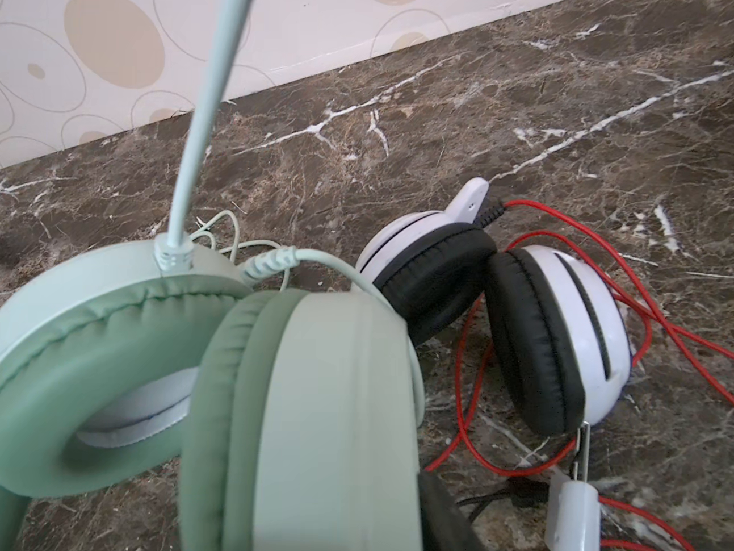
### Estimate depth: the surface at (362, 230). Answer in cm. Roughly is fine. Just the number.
35

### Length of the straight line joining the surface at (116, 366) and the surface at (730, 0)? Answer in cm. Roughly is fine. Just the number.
59

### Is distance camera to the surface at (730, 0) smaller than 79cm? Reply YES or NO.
YES.

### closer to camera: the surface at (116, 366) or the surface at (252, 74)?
surface at (116, 366)

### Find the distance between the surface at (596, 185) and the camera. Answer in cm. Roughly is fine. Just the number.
33

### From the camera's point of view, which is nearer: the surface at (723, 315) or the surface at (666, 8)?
surface at (723, 315)

